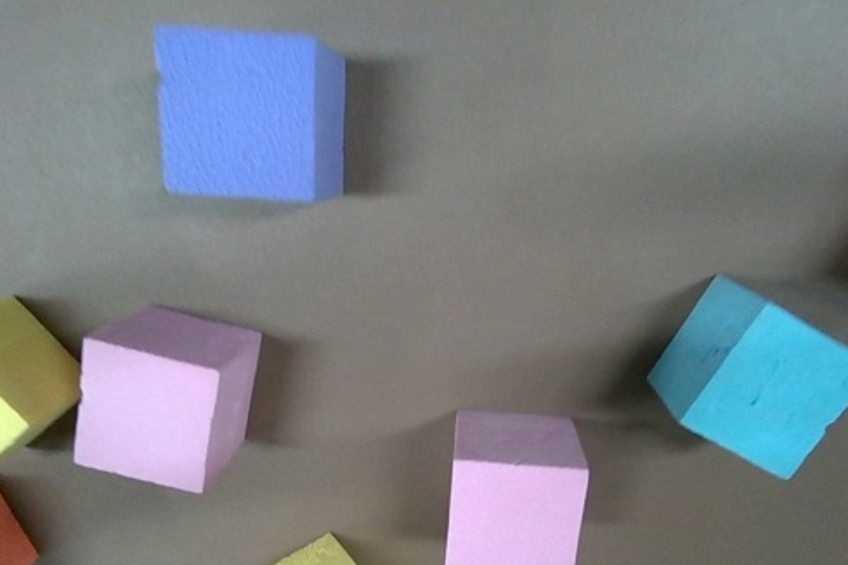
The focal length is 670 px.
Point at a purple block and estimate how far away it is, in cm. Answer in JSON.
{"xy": [169, 375], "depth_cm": 28.6}
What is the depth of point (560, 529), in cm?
30.2
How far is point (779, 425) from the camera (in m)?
0.287
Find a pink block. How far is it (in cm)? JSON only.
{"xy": [519, 463], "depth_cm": 29.4}
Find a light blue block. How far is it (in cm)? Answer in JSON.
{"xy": [748, 375], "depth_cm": 28.0}
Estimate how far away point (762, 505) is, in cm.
36.5
